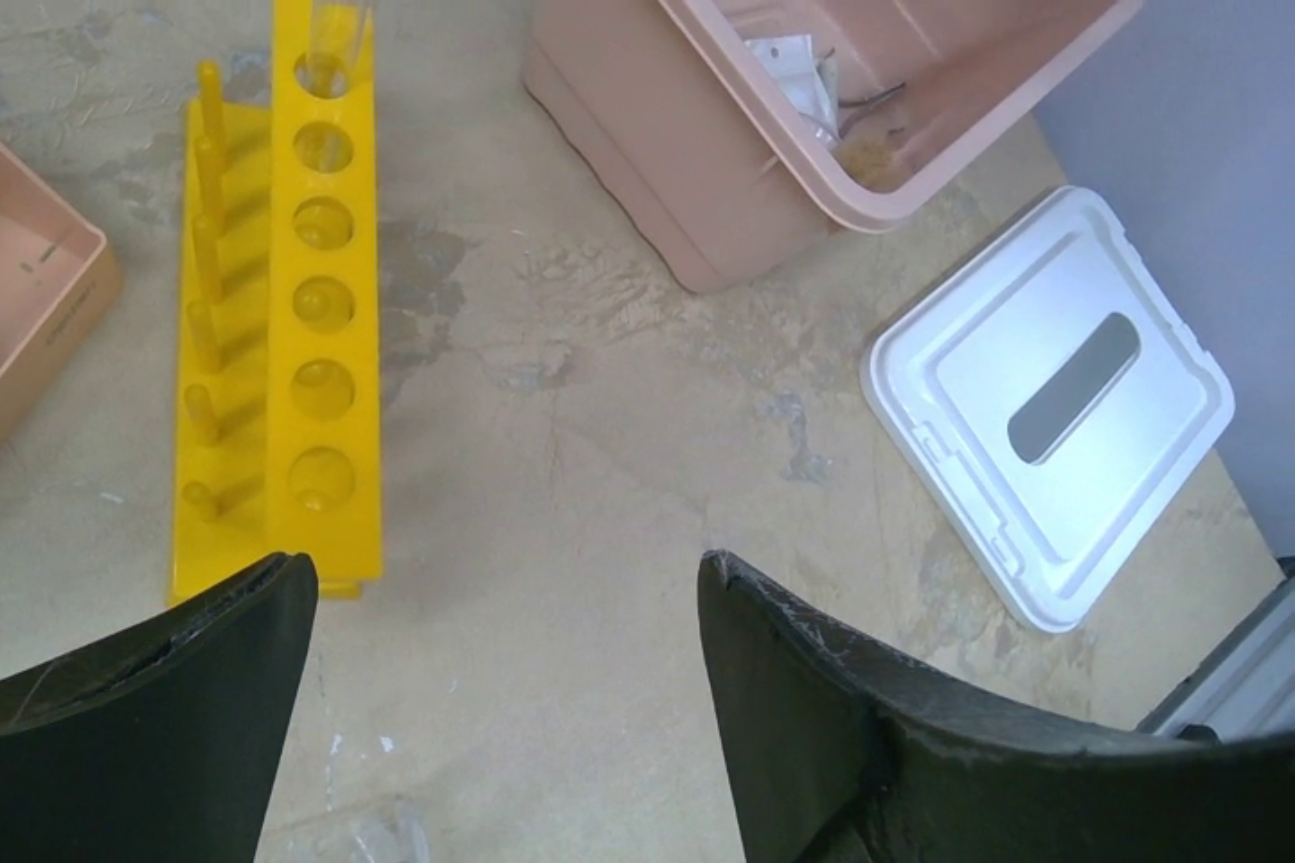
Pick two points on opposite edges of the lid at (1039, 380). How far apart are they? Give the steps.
Real size ≈ 21.1 cm
Edge pixels: (962, 267), (1143, 531)
Size in pixels = sqrt((1143 - 962)^2 + (531 - 267)^2) = 320 px
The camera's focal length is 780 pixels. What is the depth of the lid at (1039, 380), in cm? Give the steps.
Distance = focal length * real size / size in pixels = 780 * 21.1 / 320 = 51.4 cm
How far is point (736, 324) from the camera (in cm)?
45.1
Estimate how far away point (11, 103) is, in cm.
34.3
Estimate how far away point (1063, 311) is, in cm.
53.0
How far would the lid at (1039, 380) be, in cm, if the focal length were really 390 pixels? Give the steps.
Distance = focal length * real size / size in pixels = 390 * 21.1 / 320 = 25.7 cm
